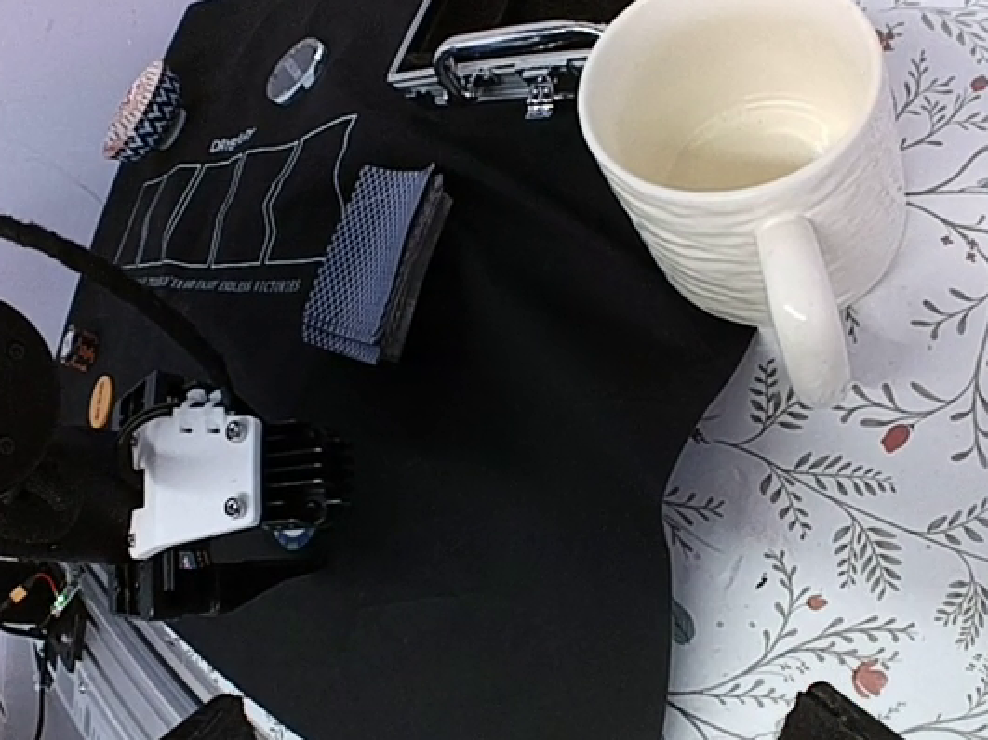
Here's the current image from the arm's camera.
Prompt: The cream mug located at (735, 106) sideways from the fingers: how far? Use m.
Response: right 0.083

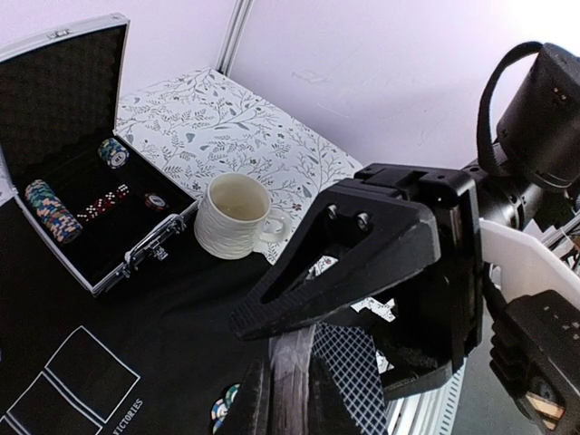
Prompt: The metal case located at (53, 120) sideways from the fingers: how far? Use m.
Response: left 0.323

